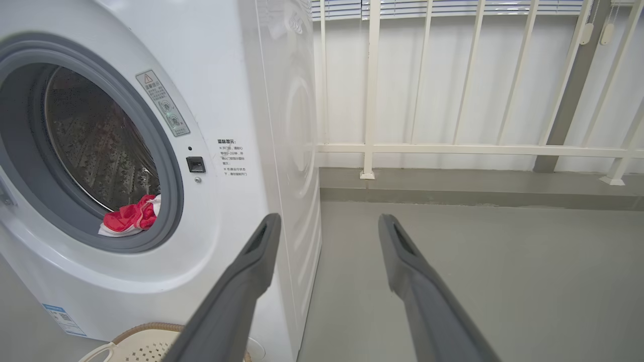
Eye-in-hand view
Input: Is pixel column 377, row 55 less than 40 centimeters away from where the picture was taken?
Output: No
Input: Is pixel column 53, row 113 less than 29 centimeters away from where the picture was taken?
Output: No
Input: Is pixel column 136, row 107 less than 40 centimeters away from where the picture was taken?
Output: Yes
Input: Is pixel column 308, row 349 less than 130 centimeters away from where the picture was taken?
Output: Yes
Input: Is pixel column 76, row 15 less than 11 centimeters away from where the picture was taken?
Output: No
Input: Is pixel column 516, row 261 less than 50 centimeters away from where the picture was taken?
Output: No
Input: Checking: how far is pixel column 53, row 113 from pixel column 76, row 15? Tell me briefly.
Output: Looks like 27.6 centimeters.
